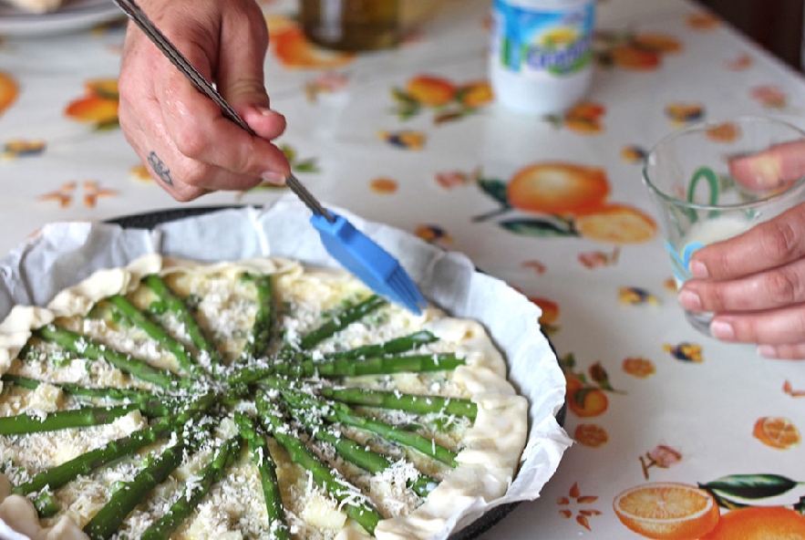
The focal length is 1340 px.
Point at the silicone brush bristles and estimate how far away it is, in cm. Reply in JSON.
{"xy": [368, 262], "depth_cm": 63.6}
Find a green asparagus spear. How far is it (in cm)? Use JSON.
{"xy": [354, 368], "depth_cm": 63.8}
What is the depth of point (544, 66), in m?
0.835
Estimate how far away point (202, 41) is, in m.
0.648
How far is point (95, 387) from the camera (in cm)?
62.9
